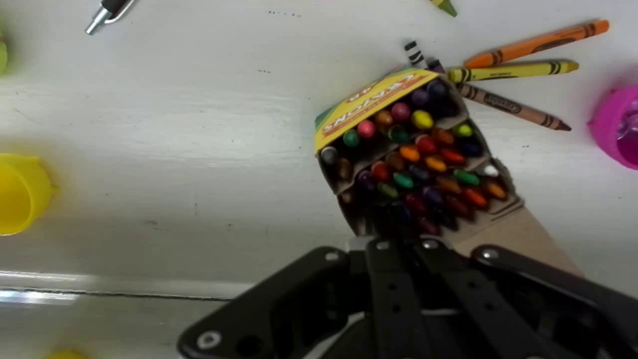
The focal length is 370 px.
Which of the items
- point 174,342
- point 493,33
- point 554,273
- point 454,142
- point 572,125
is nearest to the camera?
point 554,273

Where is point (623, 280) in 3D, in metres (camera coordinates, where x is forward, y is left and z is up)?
(0.319, -0.263, -0.086)

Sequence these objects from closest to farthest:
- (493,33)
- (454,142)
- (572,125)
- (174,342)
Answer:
(454,142)
(493,33)
(572,125)
(174,342)

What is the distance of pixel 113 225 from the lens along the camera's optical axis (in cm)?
30.1

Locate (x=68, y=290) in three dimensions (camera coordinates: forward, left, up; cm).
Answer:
(32.2, 22.3, -9.6)

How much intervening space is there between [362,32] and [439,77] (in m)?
0.099

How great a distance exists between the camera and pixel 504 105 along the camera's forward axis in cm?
25.7

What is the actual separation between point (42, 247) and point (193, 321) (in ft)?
0.461

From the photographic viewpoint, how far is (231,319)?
91mm

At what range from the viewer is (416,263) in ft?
0.398

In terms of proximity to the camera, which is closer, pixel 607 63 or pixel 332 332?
pixel 332 332

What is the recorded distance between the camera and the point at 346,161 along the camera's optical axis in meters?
0.176

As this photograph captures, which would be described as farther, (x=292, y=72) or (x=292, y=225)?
(x=292, y=225)

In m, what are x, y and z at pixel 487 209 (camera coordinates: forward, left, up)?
(0.157, -0.071, -0.012)

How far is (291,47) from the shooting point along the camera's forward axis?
25.1 centimetres

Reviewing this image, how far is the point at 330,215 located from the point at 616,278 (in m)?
0.256

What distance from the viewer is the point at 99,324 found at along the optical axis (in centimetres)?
33.2

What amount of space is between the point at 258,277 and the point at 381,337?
0.841 feet

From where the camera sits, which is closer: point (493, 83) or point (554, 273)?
point (554, 273)

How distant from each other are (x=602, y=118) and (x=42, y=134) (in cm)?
40.0

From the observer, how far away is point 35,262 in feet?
1.029

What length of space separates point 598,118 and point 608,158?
44mm

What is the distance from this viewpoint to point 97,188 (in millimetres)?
289
